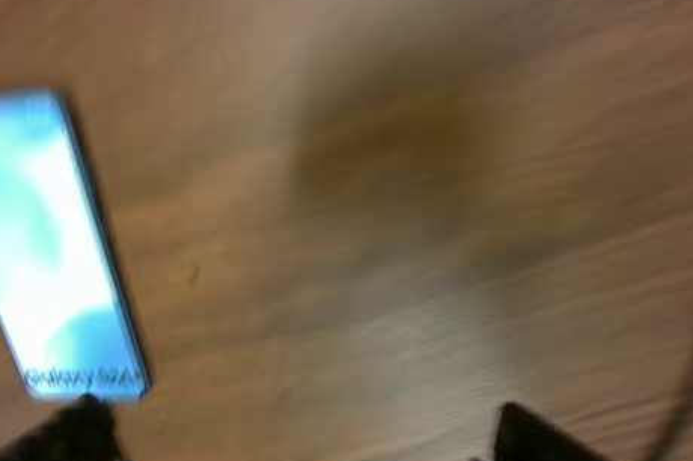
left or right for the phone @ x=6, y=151 Left
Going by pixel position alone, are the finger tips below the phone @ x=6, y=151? Yes
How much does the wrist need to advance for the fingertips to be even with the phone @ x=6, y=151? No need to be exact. 0.14 meters
